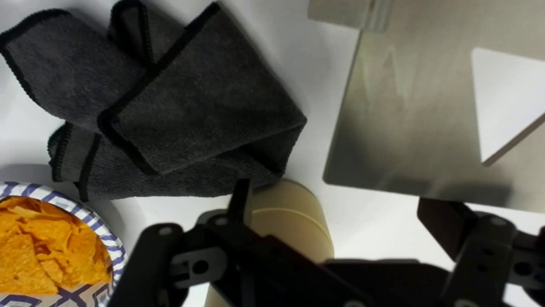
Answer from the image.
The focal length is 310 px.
At what distance from the camera does the spot at pixel (x=132, y=245) appear?
Options: 0.478m | 0.302m | 0.191m
Answer: 0.302m
Answer this for the image: the spot at pixel (x=398, y=226) closer to the camera than the spot at pixel (x=455, y=135)?
Options: Yes | No
Answer: No
How far is the spot at pixel (x=256, y=124) located from the spot at pixel (x=120, y=133)?
Options: 0.089m | 0.022m | 0.180m | 0.044m
Answer: 0.089m
What's the depth to the spot at pixel (x=120, y=133)?
Options: 0.128m | 0.321m | 0.202m | 0.080m
Answer: 0.202m
Say the depth of the spot at pixel (x=197, y=56).
Options: 0.446m | 0.208m
Answer: 0.208m
distance camera the spot at pixel (x=256, y=124)
Options: 0.216m | 0.404m
Answer: 0.216m
Say the depth of the spot at pixel (x=486, y=285).
Options: 0.077m | 0.048m
Answer: 0.077m
